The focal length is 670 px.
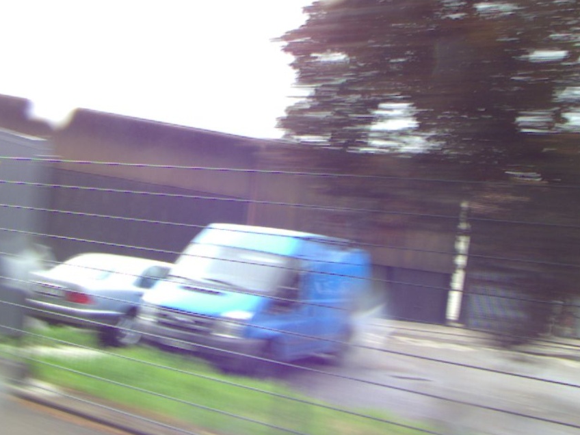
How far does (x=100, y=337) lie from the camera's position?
1177cm

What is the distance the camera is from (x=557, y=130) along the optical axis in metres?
5.69

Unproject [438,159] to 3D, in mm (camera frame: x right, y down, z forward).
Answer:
(1065, -401, 5034)

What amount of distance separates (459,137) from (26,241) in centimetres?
617

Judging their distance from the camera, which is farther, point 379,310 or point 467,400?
point 379,310

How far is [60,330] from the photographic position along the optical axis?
954cm

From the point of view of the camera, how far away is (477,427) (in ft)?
29.6

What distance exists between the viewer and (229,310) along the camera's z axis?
366 inches

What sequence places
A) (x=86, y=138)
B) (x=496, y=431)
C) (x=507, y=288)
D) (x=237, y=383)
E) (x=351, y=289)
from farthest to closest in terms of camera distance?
1. (x=86, y=138)
2. (x=351, y=289)
3. (x=496, y=431)
4. (x=237, y=383)
5. (x=507, y=288)

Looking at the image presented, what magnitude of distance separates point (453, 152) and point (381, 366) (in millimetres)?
9069

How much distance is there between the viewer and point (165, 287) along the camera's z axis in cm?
995

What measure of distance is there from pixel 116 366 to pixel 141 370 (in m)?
0.39

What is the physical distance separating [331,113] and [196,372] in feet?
14.2

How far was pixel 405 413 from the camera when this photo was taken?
9238 millimetres

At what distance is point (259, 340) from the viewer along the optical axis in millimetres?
9371

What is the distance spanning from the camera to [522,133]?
621 centimetres

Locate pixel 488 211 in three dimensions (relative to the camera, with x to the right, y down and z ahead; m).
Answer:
(1.47, -0.03, 5.21)

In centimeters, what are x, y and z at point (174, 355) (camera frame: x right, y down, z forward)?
(-160, 181, 903)

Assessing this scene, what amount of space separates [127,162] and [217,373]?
17155mm

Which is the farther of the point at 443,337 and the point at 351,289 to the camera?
the point at 443,337

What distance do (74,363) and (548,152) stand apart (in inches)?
209

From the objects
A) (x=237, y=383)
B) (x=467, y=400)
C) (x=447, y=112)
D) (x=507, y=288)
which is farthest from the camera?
(x=467, y=400)

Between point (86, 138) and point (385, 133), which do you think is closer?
point (385, 133)
